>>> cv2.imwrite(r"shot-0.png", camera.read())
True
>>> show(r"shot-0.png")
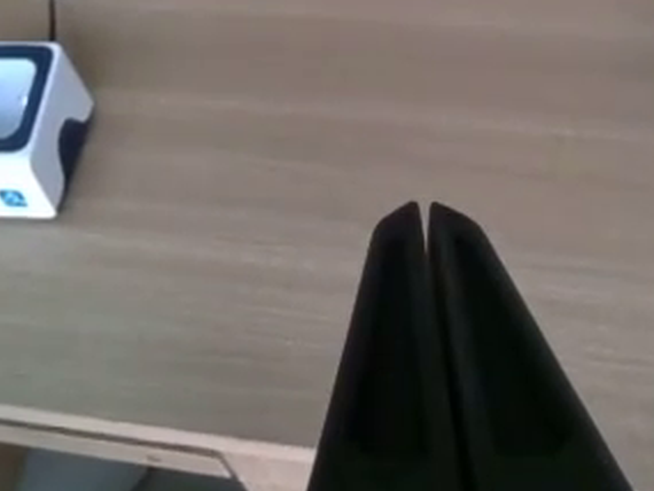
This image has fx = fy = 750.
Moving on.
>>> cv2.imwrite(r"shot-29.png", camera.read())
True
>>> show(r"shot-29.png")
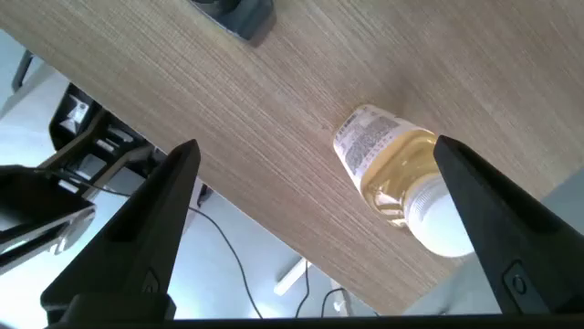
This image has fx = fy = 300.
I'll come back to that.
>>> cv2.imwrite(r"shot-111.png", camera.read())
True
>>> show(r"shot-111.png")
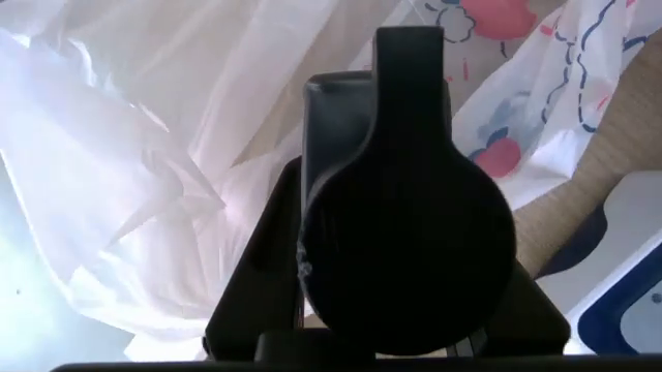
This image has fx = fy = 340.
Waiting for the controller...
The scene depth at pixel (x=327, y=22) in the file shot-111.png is 206 mm.
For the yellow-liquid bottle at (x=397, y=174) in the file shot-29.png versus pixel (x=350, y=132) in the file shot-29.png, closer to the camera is the yellow-liquid bottle at (x=397, y=174) in the file shot-29.png.
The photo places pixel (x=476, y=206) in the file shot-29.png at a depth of 97 mm.
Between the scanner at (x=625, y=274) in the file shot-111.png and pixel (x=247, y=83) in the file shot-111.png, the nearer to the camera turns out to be the scanner at (x=625, y=274) in the file shot-111.png.
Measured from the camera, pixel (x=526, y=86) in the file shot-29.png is 302 mm away.
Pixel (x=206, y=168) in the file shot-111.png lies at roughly 193 mm from the camera.
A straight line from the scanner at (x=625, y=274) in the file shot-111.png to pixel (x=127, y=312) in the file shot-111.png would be 206 mm long.
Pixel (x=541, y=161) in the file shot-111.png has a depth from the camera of 164 mm.
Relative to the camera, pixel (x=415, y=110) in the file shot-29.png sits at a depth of 305 mm.
